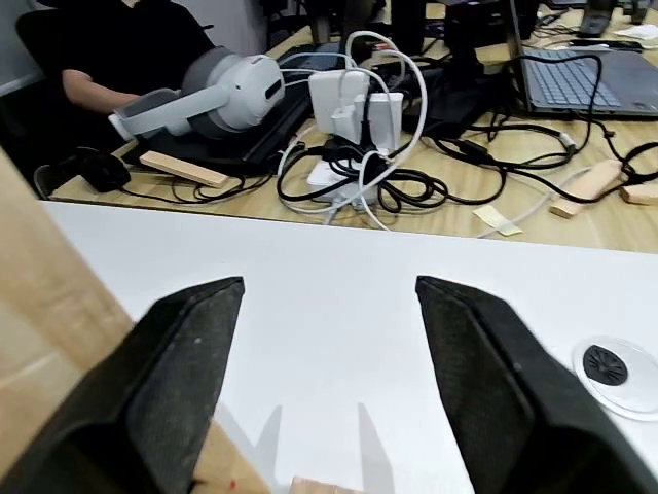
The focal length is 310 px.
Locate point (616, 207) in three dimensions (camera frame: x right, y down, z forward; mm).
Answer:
(305, -61, 329)

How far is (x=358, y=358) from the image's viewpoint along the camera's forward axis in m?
0.238

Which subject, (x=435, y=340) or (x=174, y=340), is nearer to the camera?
(x=174, y=340)

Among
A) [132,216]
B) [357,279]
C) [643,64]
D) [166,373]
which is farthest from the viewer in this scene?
[643,64]

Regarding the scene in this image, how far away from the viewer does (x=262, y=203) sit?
1.376 feet

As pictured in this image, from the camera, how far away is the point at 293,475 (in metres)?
0.192

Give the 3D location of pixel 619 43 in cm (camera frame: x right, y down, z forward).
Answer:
(63.9, -48.7, 66.5)

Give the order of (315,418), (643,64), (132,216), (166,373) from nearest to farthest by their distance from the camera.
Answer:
(166,373), (315,418), (132,216), (643,64)

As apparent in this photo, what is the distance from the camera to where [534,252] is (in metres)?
0.290

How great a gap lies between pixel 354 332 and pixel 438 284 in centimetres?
17.4

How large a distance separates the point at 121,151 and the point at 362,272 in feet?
1.729

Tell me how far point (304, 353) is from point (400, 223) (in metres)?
0.187

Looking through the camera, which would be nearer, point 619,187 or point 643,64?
point 619,187

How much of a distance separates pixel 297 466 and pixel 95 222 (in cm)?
41.8

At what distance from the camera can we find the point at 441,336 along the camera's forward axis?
0.082 metres

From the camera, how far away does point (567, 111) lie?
0.470 meters

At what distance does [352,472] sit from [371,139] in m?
0.369

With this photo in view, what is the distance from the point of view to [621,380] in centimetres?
20.4

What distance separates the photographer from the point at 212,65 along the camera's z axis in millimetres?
462

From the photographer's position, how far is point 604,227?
312 mm

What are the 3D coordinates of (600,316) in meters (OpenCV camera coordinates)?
(0.206, 0.039, 0.236)

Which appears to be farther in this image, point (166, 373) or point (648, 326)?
point (648, 326)

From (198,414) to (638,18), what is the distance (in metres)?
1.315
